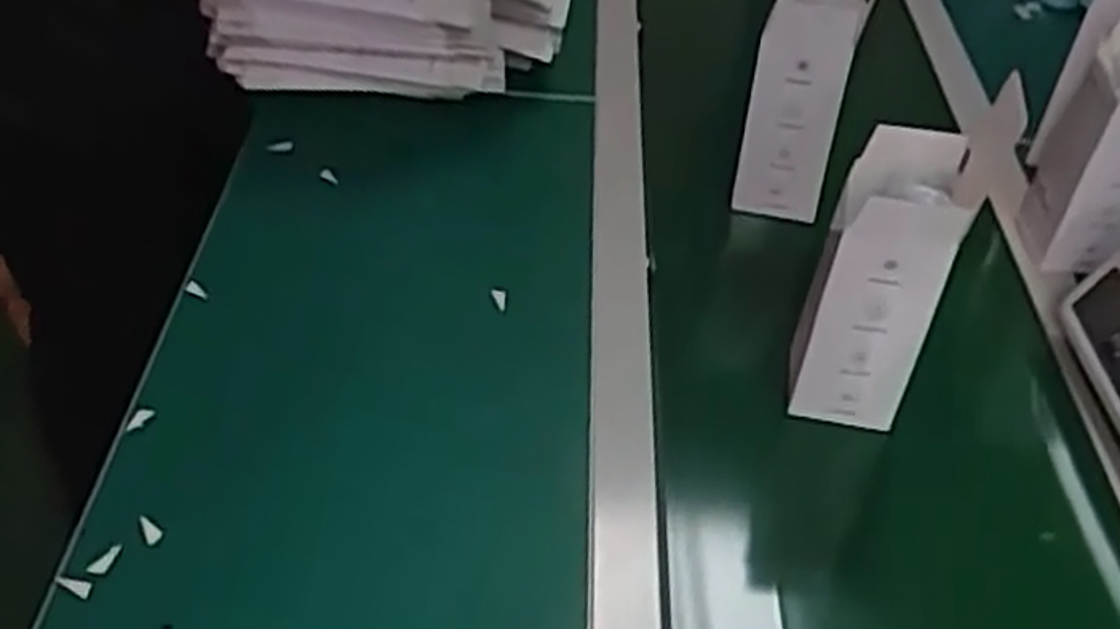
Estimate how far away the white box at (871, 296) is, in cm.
72.9
